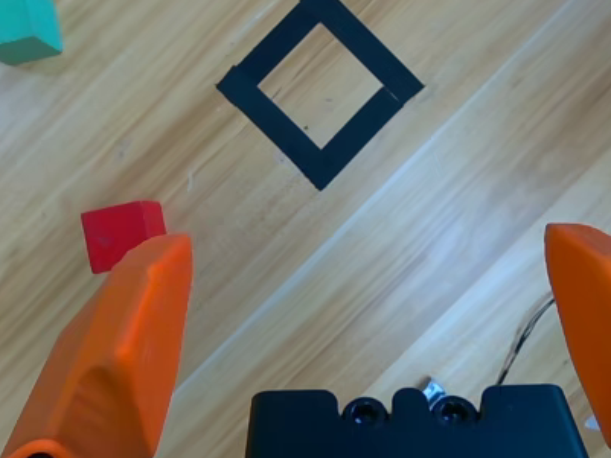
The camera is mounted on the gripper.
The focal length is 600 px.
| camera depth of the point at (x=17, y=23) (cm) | 38.2 |
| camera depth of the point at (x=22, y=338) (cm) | 42.6 |
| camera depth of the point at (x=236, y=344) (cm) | 41.6 |
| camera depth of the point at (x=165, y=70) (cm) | 41.8 |
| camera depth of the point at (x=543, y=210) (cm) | 40.2 |
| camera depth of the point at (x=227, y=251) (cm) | 41.6 |
